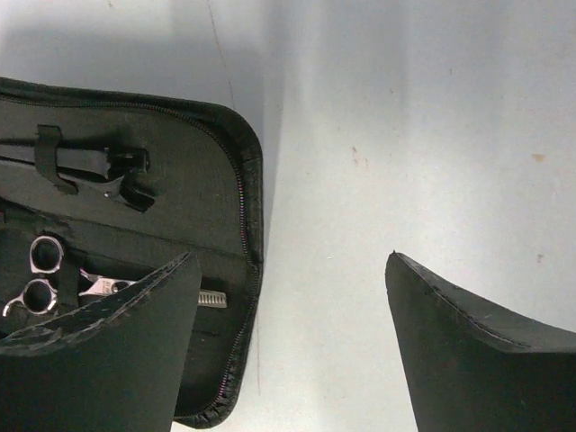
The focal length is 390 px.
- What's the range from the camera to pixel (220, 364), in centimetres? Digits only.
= 23.2
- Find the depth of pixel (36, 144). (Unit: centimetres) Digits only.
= 22.6
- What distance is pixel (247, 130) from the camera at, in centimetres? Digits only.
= 21.9
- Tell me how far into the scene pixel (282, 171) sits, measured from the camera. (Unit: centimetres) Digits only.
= 22.3
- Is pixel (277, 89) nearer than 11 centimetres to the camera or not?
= No.
